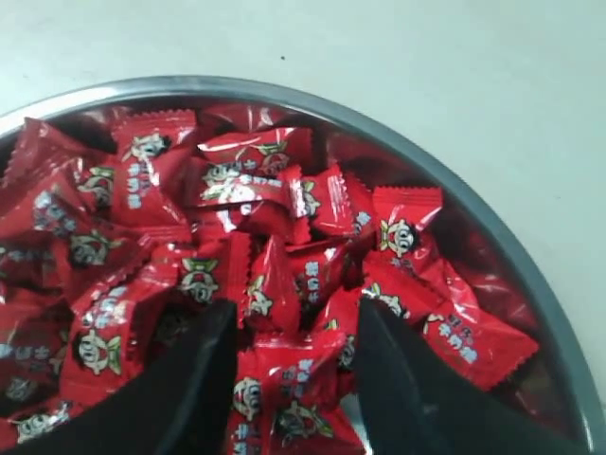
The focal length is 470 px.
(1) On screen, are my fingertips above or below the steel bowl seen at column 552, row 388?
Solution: above
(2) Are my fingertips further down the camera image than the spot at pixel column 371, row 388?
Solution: no
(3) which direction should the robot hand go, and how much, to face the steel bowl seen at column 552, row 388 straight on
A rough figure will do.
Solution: right by 3 inches and down by 1 inch
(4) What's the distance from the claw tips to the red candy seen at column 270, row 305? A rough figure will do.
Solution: 1 inch
